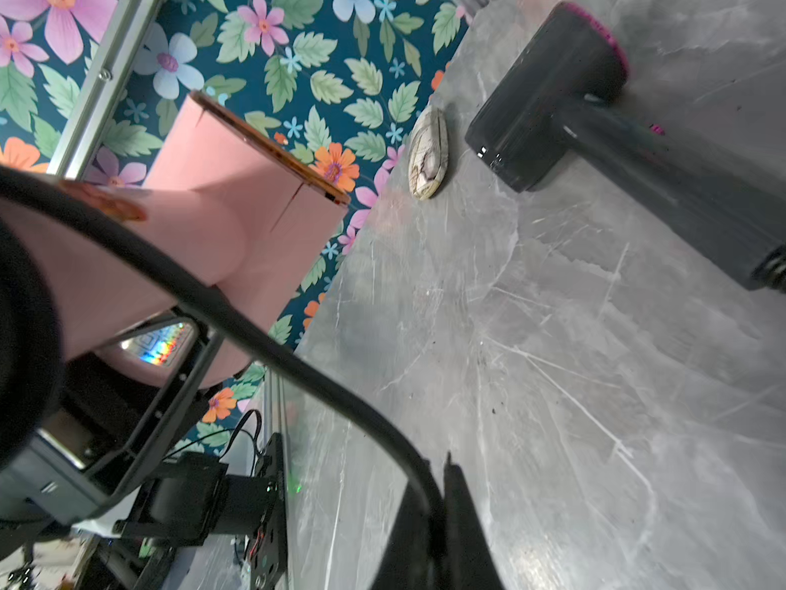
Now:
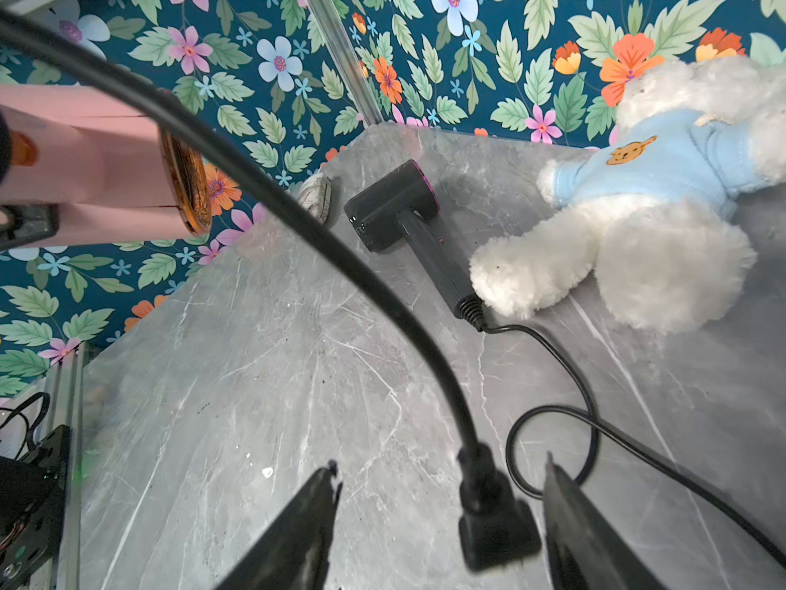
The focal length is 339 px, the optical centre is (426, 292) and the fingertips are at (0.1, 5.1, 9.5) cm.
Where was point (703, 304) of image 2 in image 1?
out of view
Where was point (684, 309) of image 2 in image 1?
out of view
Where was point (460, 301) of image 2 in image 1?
[769, 256]
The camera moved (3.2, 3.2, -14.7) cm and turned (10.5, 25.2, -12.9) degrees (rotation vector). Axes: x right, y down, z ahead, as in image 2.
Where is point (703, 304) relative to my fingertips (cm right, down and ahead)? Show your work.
Same point in image 1: out of view, so can't triangulate
Depth ~ 16.6 cm
Right of the camera = (x - centre x) * depth / focal length = (703 - 426) * 16.6 / 339 = 13.6 cm
Down from the camera = (y - centre y) * depth / focal length = (304 - 292) * 16.6 / 339 = 0.6 cm
From the fingertips = (right, down, depth) - fingertips = (13.6, 0.6, 16.6) - (0.1, 5.1, 9.5) = (13.5, -4.5, 7.1) cm
Is that point where the fingertips would close? no
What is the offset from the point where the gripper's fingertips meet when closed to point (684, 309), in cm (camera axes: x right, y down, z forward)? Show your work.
Same point in image 1: out of view, so can't triangulate
Depth ~ 16.9 cm
Right of the camera = (x - centre x) * depth / focal length = (684 - 426) * 16.9 / 339 = 12.9 cm
Down from the camera = (y - centre y) * depth / focal length = (309 - 292) * 16.9 / 339 = 0.8 cm
From the fingertips = (right, down, depth) - fingertips = (12.9, 0.8, 16.9) - (0.1, 5.1, 9.5) = (12.8, -4.3, 7.4) cm
Is that point where the fingertips would close? no
